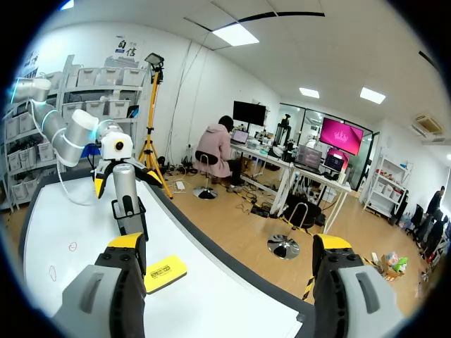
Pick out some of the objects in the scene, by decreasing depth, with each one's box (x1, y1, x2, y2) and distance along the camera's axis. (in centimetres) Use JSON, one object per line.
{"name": "black monitor", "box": [233, 101, 266, 126], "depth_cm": 235.2}
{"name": "laptop", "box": [230, 130, 249, 144], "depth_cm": 223.8}
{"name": "laptop", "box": [295, 145, 322, 175], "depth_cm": 172.8}
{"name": "yellow tripod", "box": [139, 69, 173, 199], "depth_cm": 167.9}
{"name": "pink monitor screen", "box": [319, 118, 364, 155], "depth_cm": 146.3}
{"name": "white storage bin", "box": [109, 100, 130, 119], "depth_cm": 131.2}
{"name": "white storage bin", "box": [123, 68, 145, 87], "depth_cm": 128.6}
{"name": "silver cylinder", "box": [113, 163, 140, 217], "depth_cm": 24.6}

